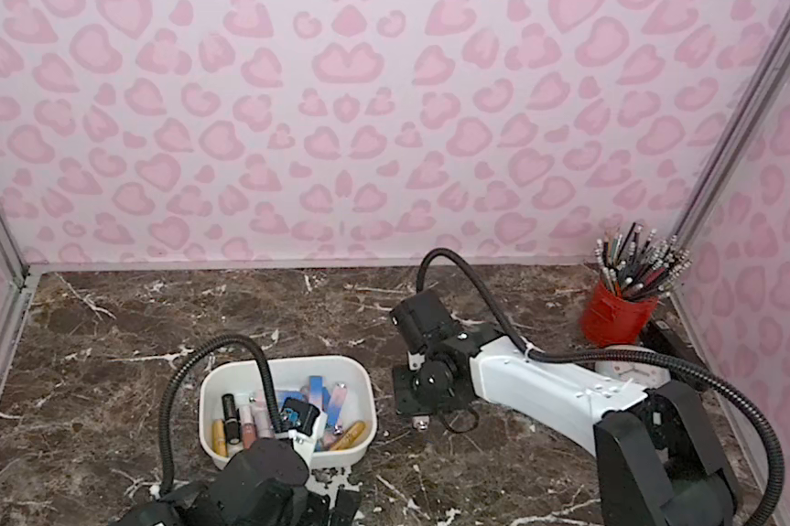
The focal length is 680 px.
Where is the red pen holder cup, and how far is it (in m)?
(608, 319), 1.055 m
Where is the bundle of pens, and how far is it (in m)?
(635, 264), 1.047 m
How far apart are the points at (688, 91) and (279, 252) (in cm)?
70.4
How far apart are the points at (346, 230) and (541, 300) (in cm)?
36.2
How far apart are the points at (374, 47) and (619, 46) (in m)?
0.35
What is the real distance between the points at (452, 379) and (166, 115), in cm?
62.0
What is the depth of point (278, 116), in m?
1.05
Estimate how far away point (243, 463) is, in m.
0.56
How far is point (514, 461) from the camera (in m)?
0.99
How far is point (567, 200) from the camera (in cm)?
118.5
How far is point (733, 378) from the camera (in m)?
1.12
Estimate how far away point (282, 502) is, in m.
0.57
